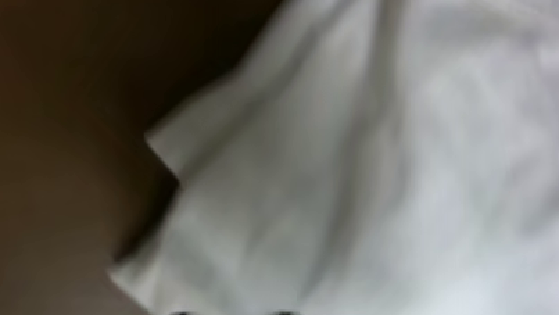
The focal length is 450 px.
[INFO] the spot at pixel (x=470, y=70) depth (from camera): 205 millimeters
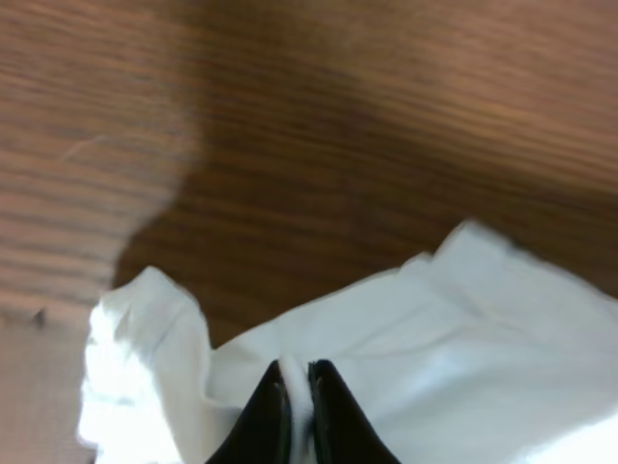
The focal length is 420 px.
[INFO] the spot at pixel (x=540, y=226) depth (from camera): 224 millimeters
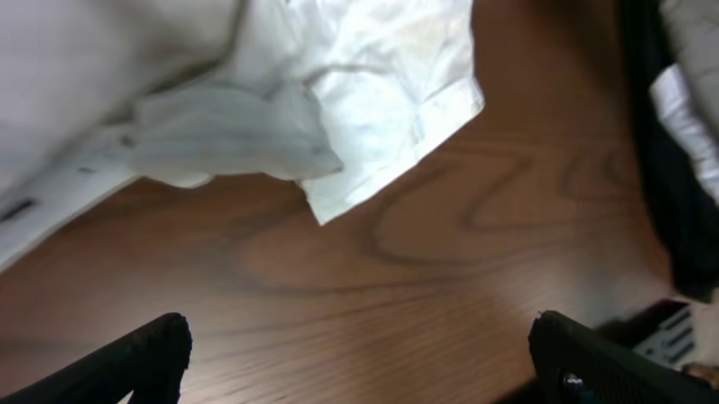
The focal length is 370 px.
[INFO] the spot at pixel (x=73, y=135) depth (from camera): 168 millimeters
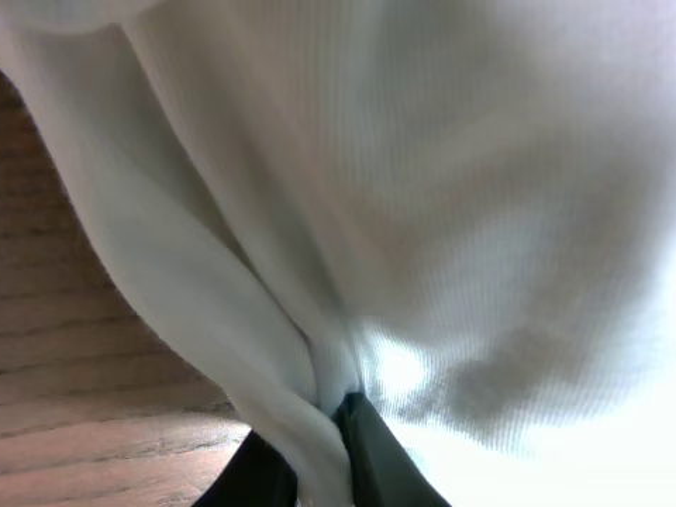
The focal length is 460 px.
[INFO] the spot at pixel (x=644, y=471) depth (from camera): 138 millimeters
